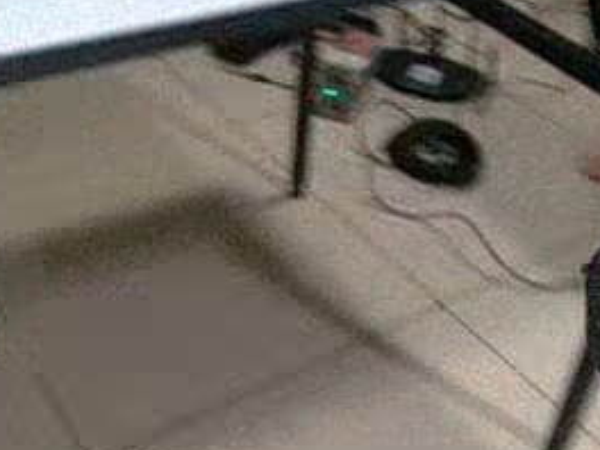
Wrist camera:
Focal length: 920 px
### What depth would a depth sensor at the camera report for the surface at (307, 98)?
133 centimeters.

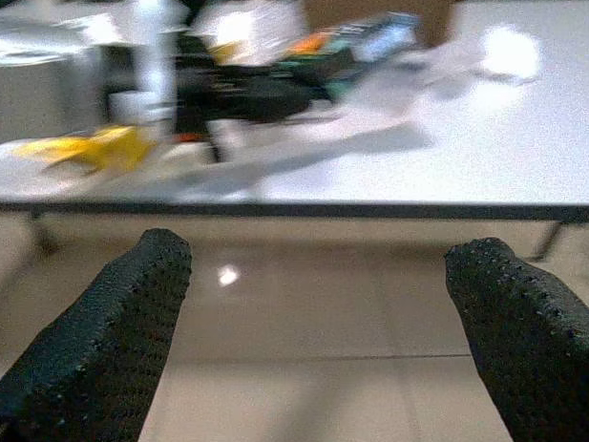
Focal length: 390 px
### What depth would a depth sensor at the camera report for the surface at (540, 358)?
7 centimeters.

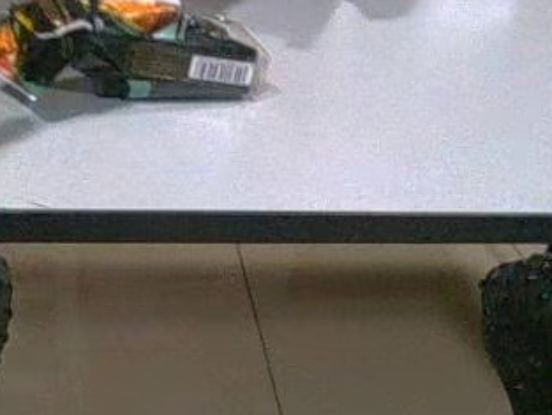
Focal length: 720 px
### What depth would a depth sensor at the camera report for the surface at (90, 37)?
27 centimeters.

